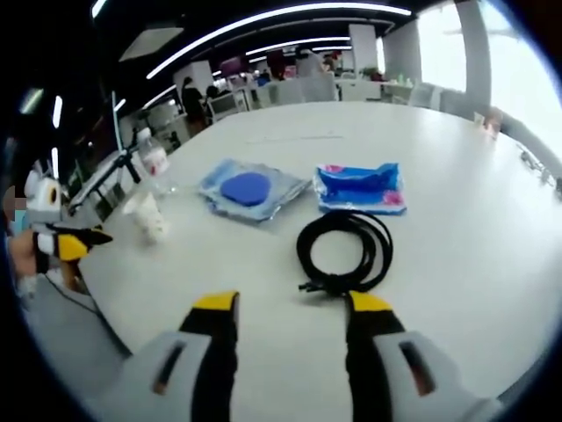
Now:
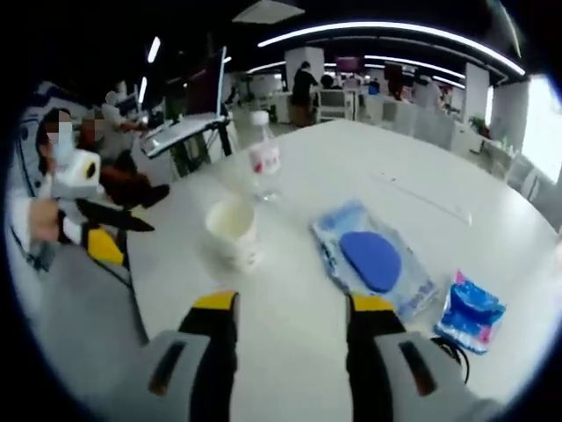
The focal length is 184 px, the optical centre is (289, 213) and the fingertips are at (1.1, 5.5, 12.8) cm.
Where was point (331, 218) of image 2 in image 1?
[211, 179]
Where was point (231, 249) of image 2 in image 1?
[141, 221]
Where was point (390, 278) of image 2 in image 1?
[261, 192]
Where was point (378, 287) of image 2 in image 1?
[251, 201]
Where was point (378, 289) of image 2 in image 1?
[250, 203]
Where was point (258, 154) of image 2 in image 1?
[150, 161]
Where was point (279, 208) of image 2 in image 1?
[179, 195]
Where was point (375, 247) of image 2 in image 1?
[246, 180]
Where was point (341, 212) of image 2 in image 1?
[217, 171]
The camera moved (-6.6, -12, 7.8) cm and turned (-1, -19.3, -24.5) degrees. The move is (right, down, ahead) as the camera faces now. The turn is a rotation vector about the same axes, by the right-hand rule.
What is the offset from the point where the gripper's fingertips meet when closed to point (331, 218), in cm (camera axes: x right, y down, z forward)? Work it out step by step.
Match in image 1: (211, 179)
Lens distortion: too large to triangulate
Estimated depth ~ 29.7 cm
Right of the camera = (x - centre x) * depth / focal length = (331 - 289) * 29.7 / 184 = 6.8 cm
Down from the camera = (y - centre y) * depth / focal length = (218 - 213) * 29.7 / 184 = 0.8 cm
From the fingertips = (right, down, depth) - fingertips = (6.8, 0.8, 29.7) - (1.1, 5.5, 12.8) = (5.7, -4.7, 16.9) cm
Would the fingertips close on that exact spot? no
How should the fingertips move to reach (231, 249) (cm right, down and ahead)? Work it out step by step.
Match in image 1: (141, 221)
Lens distortion: too large to triangulate
Estimated depth ~ 21.2 cm
Right of the camera ~ -7.0 cm
Down from the camera ~ 4.3 cm
From the fingertips = (right, down, depth) - fingertips = (-7.0, 4.3, 21.2) - (1.1, 5.5, 12.8) = (-8.1, -1.2, 8.4) cm
Would the fingertips close on that exact spot? no
